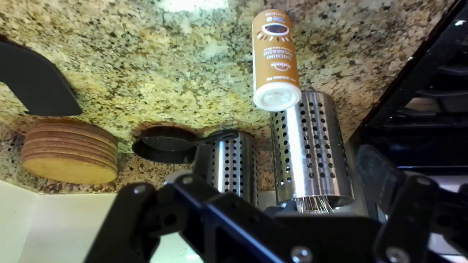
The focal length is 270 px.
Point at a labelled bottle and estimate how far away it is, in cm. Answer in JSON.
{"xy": [276, 55], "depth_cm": 27.5}
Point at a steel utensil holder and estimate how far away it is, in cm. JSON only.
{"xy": [310, 145], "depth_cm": 41.0}
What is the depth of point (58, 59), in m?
0.388
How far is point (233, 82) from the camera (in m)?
0.437
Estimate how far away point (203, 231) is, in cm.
10.1
